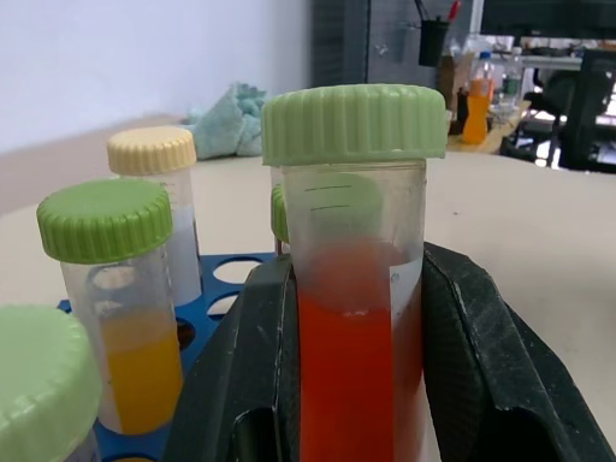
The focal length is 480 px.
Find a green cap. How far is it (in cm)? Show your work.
Location: (106, 220)
Edge pixels: (40, 230), (170, 211)
Apparent size = √((170 - 40)² + (230 - 211)²) = 131 px
Physical size ≈ 3.5 cm
Depth = focal length · physical size / apparent size = 480 · 3.5 / 131 = 12.8 cm
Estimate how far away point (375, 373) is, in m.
0.082
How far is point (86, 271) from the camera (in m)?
0.128
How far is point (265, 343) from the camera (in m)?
0.066
